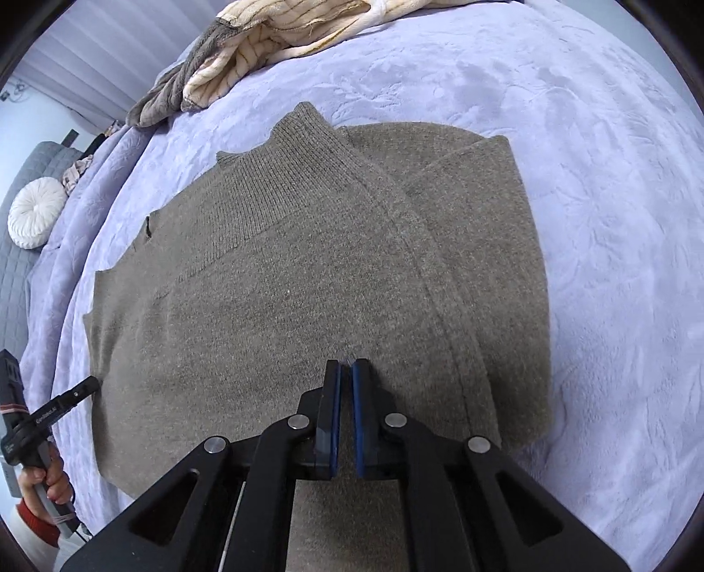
What's the range from the camera to the point at (x=534, y=310)?
Somewhere near 9.4cm.
Assess if the point at (x=315, y=430) is at a larger distance from the camera than the point at (x=192, y=428). (yes/no)
No
What is the distance between the camera and the point at (x=485, y=280)?
It's about 10.3cm away.
Let me know the depth of the point at (x=326, y=334).
Looks like 12.1cm.
